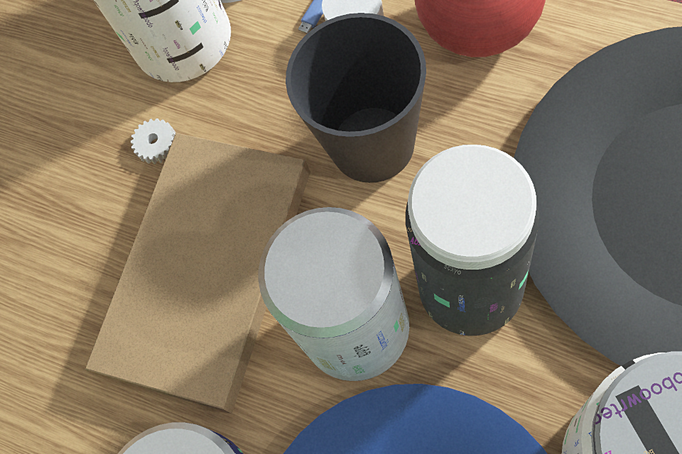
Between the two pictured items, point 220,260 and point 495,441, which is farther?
point 220,260

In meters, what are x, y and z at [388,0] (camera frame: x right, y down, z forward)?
(0.034, -0.161, 0.593)

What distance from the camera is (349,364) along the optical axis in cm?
45.1

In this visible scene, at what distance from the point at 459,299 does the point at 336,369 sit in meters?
0.086

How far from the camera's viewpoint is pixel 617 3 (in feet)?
1.857

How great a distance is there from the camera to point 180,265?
1.713ft

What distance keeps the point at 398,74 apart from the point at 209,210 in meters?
0.146

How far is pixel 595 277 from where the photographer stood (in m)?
0.493

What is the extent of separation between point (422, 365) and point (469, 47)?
20.0 centimetres

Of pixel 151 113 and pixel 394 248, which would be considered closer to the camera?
pixel 394 248

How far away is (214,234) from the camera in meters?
0.526

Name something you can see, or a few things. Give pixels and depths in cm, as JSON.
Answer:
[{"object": "cup", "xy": [360, 92], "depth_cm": 54.5}, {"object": "gear", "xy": [149, 135], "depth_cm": 57.4}]

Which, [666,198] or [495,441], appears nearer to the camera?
[495,441]

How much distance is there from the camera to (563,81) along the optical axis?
0.536 m

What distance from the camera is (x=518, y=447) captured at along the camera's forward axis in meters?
0.462

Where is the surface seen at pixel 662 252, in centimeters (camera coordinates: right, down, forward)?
(19.1, 1.5, 49.9)

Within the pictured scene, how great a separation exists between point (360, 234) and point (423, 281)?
54 millimetres

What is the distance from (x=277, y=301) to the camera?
39.8 cm
